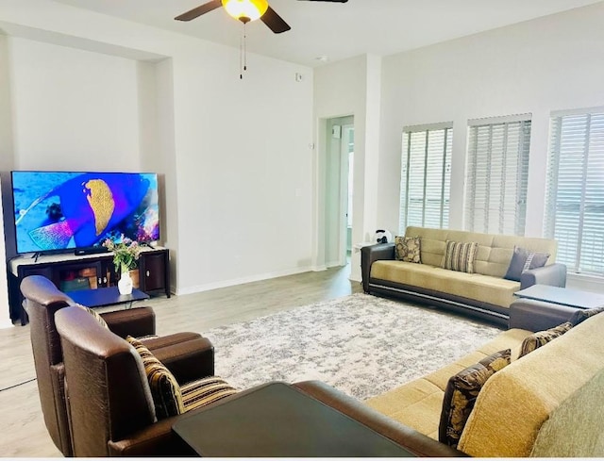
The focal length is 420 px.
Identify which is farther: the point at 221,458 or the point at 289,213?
the point at 289,213

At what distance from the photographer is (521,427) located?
3.56 ft

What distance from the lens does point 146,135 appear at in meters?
5.56

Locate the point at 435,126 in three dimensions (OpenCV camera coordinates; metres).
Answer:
(1.80, -1.40, 5.65)

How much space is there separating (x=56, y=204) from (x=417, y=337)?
3997 mm

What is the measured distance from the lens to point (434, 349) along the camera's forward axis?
368 centimetres

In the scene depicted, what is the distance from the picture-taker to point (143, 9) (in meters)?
4.44

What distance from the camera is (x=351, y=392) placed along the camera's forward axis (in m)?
2.89

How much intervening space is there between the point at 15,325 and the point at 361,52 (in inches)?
212

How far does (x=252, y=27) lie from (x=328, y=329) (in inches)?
140

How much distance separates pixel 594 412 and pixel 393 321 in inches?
120

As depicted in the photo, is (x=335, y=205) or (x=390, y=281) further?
(x=335, y=205)

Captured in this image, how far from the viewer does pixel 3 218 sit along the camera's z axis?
171 inches

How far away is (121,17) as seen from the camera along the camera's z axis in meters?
4.68

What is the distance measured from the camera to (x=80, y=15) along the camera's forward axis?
14.6 ft

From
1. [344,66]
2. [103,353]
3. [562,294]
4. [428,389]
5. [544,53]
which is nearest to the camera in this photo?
[103,353]

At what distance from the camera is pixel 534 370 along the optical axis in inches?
47.3

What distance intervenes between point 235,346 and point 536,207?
364 cm

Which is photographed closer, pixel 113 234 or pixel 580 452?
pixel 580 452

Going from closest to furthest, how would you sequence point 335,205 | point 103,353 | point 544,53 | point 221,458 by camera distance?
point 221,458
point 103,353
point 544,53
point 335,205

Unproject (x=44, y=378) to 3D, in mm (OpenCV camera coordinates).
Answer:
(-1284, 740, 2100)

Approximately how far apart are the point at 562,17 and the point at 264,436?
523cm

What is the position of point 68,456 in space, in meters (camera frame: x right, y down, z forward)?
(-1.17, 1.13, 2.10)
